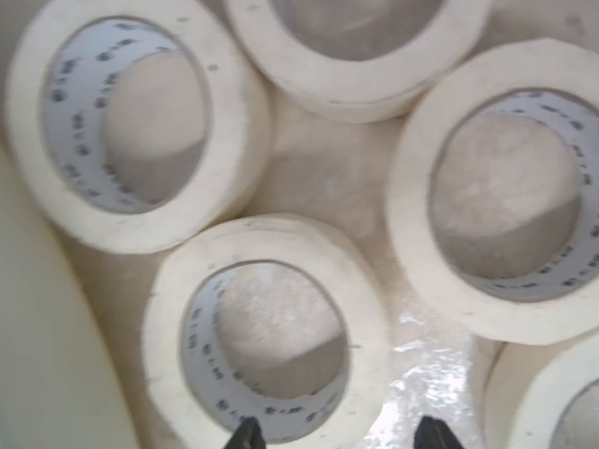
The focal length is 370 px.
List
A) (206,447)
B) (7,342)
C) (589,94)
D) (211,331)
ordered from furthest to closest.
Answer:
1. (211,331)
2. (206,447)
3. (7,342)
4. (589,94)

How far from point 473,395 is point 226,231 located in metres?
0.152

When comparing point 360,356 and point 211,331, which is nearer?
point 360,356

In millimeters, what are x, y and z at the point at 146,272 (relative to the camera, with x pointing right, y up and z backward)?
(-86, -26, -221)

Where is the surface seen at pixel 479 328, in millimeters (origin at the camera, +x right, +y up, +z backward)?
(78, -42, -150)

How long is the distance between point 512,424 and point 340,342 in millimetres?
89

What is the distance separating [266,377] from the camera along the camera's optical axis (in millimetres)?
210

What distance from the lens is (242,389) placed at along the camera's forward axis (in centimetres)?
20.7

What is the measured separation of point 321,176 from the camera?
0.643 ft

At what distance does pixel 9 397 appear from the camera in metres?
0.149

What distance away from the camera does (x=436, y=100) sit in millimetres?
148

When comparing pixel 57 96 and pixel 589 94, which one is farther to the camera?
pixel 57 96

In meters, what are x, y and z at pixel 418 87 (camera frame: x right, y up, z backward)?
(0.050, 0.053, -0.149)

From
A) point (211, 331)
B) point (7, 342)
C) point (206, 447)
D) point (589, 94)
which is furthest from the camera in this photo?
point (211, 331)

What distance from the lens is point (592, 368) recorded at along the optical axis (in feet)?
0.461

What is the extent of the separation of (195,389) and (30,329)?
0.074 metres

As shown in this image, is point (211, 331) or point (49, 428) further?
point (211, 331)

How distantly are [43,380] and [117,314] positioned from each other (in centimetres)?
6.0

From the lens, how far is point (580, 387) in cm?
14.2

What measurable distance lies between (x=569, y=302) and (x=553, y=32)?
0.397 feet

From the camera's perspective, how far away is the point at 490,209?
0.179 m

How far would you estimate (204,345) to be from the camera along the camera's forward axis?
199mm
